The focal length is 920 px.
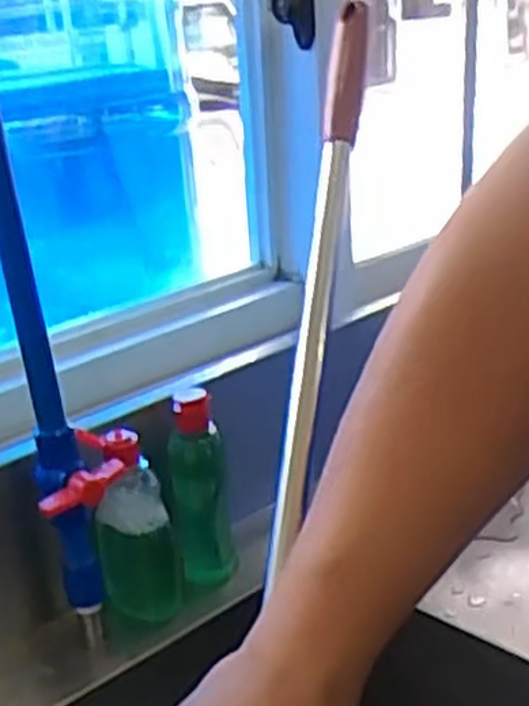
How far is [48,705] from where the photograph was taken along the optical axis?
0.616m

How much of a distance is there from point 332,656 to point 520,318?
13.1cm

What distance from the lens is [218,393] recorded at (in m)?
0.799

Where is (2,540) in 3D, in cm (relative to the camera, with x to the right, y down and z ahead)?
(-19.2, 13.7, 65.5)

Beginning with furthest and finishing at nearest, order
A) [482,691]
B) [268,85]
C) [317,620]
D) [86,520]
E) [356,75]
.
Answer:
[268,85] → [482,691] → [86,520] → [356,75] → [317,620]

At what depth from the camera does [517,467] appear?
0.333 metres

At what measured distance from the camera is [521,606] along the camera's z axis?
699 mm

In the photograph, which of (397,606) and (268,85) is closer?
(397,606)

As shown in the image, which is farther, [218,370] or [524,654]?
[218,370]

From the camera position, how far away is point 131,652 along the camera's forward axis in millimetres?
669

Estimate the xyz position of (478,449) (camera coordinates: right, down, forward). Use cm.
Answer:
(7.4, 3.4, 32.5)

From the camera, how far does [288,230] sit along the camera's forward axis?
986mm

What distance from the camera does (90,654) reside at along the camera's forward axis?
0.668 meters

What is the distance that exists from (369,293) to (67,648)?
1.509ft

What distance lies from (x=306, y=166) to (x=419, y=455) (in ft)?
2.175

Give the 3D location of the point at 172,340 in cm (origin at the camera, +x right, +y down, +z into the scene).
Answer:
(-8.7, -0.9, 86.8)

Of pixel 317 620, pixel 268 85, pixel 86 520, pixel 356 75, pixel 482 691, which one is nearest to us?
pixel 317 620

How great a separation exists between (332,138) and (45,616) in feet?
1.354

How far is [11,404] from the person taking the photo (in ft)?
2.386

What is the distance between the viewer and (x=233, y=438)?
815mm

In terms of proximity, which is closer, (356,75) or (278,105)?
(356,75)

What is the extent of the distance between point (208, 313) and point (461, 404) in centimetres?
59.6

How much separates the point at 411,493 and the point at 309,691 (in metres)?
0.078
